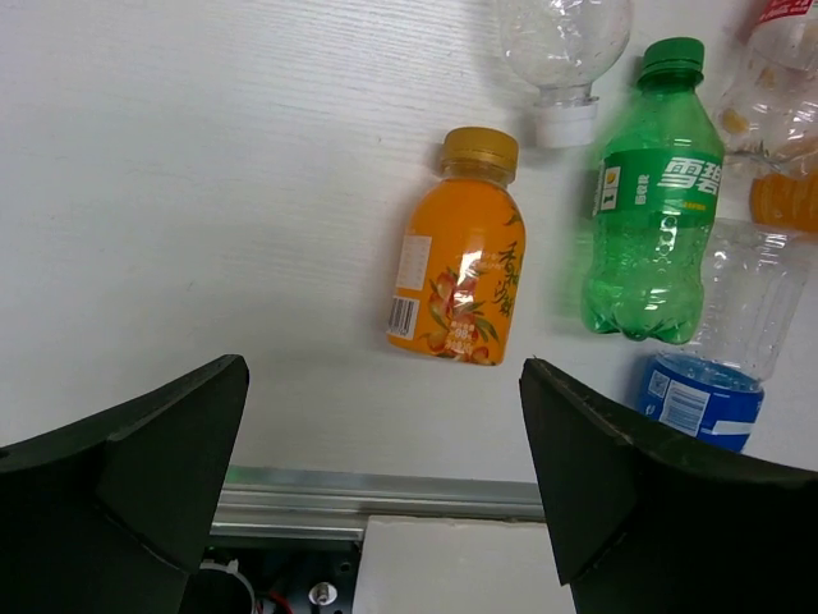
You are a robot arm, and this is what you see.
- the green bottle span: 16 cm
- the green bottle camera depth: 25 cm
